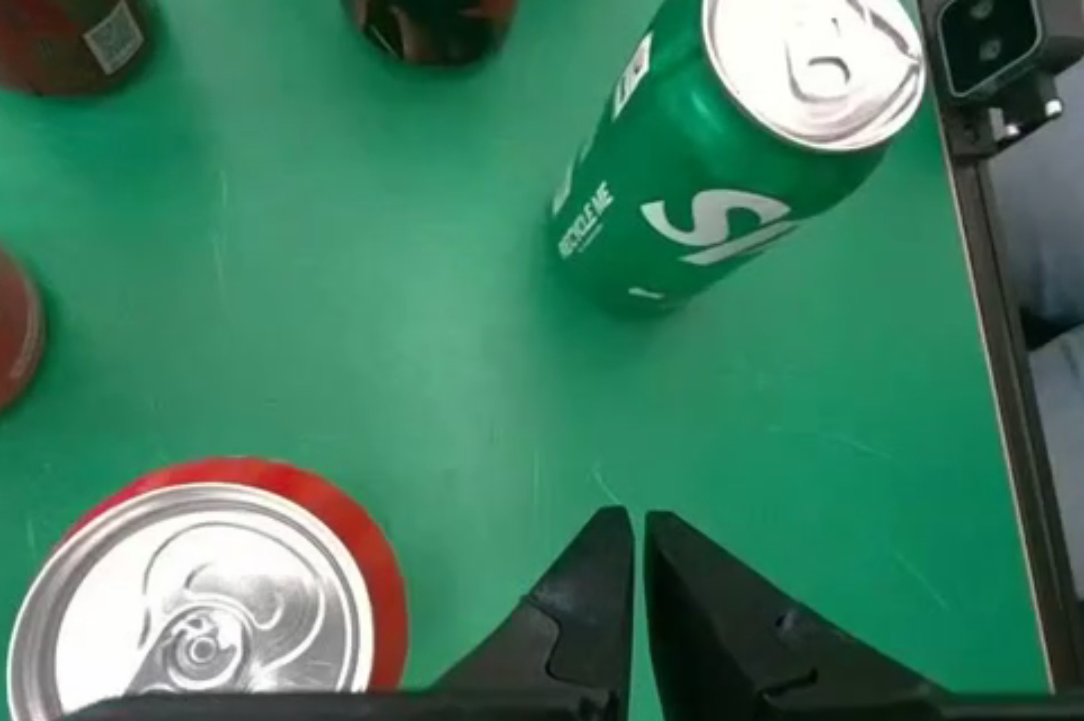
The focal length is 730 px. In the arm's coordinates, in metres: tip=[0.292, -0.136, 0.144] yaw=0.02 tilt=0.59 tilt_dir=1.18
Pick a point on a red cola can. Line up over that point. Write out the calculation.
Red cola can: at (418, 37)
Where the gripper would land: (492, 544)
Error right in the image: about -0.034 m
Error up in the image: about 0.169 m
Image right, in the arm's axes = (cos(yaw), sin(yaw)) = (cos(0.02), sin(0.02)) = (1.000, 0.020)
Image up, in the arm's axes = (-sin(yaw), cos(yaw)) = (-0.020, 1.000)
Move = error right * image right + error up * image up = -0.034 * (1.000, 0.020) + 0.169 * (-0.020, 1.000) = (-0.037, 0.168) m
Goal = tip + move = (0.292, -0.136) + (-0.037, 0.168) = (0.255, 0.032) m
Distance to move = sqrt((-0.037)^2 + 0.168^2) = 0.172 m
Lined up already (within 0.02 m)? 0.172 >= 0.02, so no
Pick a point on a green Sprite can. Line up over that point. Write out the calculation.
Green Sprite can: at (762, 100)
Where the gripper would land: (492, 544)
Error right in the image: about 0.037 m
Error up in the image: about 0.092 m
Image right, in the arm's axes = (cos(yaw), sin(yaw)) = (cos(0.02), sin(0.02)) = (1.000, 0.020)
Image up, in the arm's axes = (-sin(yaw), cos(yaw)) = (-0.020, 1.000)
Move = error right * image right + error up * image up = 0.037 * (1.000, 0.020) + 0.092 * (-0.020, 1.000) = (0.035, 0.093) m
Goal = tip + move = (0.292, -0.136) + (0.035, 0.093) = (0.327, -0.043) m
Distance to move = sqrt(0.035^2 + 0.093^2) = 0.099 m
Lined up already (within 0.02 m)? 0.099 >= 0.02, so no
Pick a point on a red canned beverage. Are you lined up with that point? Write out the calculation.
Red canned beverage: at (52, 46)
Where the gripper would land: (492, 544)
Error right in the image: about -0.136 m
Error up in the image: about 0.142 m
Image right, in the arm's axes = (cos(yaw), sin(yaw)) = (cos(0.02), sin(0.02)) = (1.000, 0.020)
Image up, in the arm's axes = (-sin(yaw), cos(yaw)) = (-0.020, 1.000)
Move = error right * image right + error up * image up = -0.136 * (1.000, 0.020) + 0.142 * (-0.020, 1.000) = (-0.139, 0.139) m
Goal = tip + move = (0.292, -0.136) + (-0.139, 0.139) = (0.153, 0.003) m
Distance to move = sqrt((-0.139)^2 + 0.139^2) = 0.197 m
Lined up (within 0.02 m)? 0.197 >= 0.02, so no
